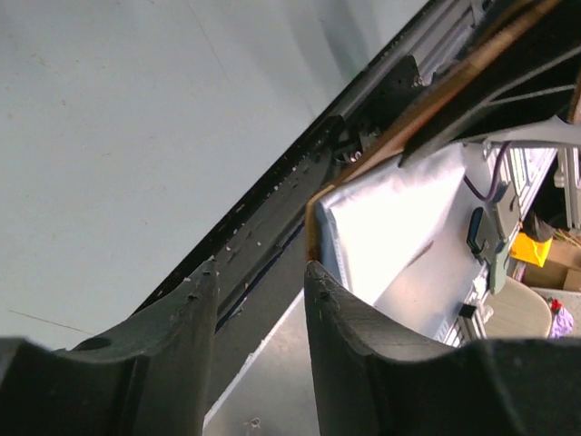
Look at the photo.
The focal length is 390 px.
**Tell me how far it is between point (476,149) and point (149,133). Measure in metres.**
0.629 metres

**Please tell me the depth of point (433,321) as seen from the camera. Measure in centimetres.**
71.2 centimetres

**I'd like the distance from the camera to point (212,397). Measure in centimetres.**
38.4 centimetres

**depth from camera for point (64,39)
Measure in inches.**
10.4 inches

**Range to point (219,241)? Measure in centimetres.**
37.5 centimetres

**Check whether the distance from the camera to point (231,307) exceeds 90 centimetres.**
No

